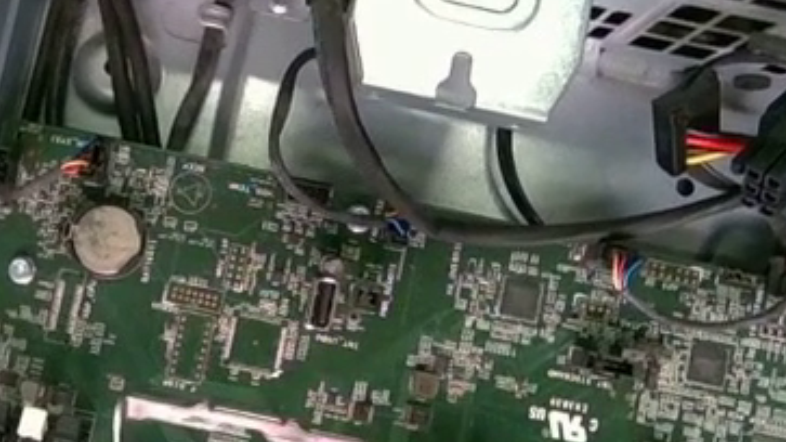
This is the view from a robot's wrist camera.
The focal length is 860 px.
In a vertically flipped version of this photo, is the coin battery at pixel (100, 230) on the right or left?
Answer: Left.
Measuring x from the photo's centre, increasing to the right, is the coin battery at pixel (100, 230)'s horizontal error positive or negative?
Answer: Negative.
